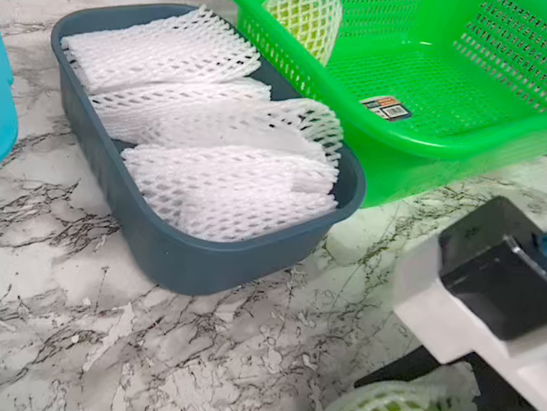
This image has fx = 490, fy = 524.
Q: The point at (267, 178) — depth?
[1] 11.9 inches
[2] 6.0 inches
[3] 3.0 inches
A: 1
Q: What depth does the camera see the point at (3, 393) at?
[1] 20.7 inches
[2] 9.0 inches
[3] 31.3 inches
[4] 13.6 inches
A: 2
Q: Which one's nearer, the point at (111, 130) or the point at (466, 73)?
[1] the point at (466, 73)
[2] the point at (111, 130)
A: 2
